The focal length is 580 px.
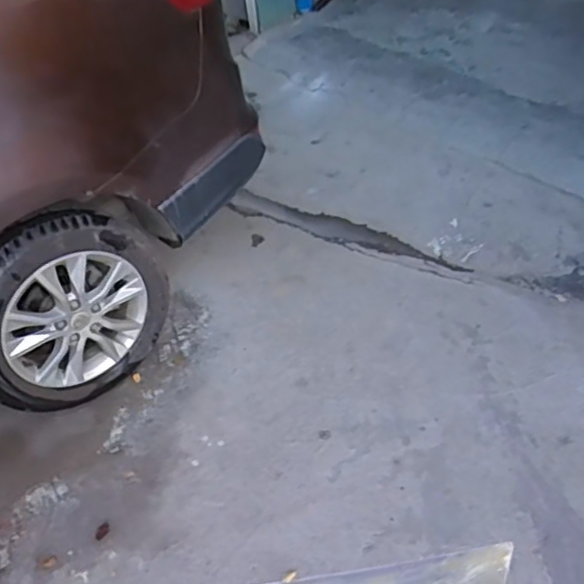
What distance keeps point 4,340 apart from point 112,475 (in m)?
0.482

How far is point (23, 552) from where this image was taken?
1584 millimetres

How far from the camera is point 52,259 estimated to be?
1.612m

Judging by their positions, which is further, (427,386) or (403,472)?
(427,386)

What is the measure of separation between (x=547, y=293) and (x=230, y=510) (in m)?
1.301

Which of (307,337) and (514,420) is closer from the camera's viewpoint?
(514,420)

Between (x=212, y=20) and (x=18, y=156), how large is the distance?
66.3 centimetres

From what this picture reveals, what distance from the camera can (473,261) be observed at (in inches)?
84.85

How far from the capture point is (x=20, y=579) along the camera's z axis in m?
1.527

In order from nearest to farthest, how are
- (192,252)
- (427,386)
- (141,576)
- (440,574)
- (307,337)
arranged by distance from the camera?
(440,574)
(141,576)
(427,386)
(307,337)
(192,252)

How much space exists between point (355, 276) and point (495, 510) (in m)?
0.991

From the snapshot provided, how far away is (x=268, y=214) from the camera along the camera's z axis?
2525 millimetres

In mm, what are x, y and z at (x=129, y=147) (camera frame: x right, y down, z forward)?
(-440, -391, 1690)

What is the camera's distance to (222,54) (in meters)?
1.803

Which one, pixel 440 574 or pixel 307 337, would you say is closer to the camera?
pixel 440 574

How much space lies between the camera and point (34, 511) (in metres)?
1.670

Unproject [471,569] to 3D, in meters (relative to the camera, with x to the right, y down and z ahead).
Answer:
(0.078, 0.121, 0.235)

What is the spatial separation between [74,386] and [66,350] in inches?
5.50

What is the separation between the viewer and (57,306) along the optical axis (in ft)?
5.587

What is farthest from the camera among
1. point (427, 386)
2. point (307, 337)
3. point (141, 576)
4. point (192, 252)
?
point (192, 252)

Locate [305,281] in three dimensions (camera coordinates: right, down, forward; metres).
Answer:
(0.054, -0.037, 2.149)

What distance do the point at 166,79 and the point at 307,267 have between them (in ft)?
2.677

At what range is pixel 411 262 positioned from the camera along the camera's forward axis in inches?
86.50
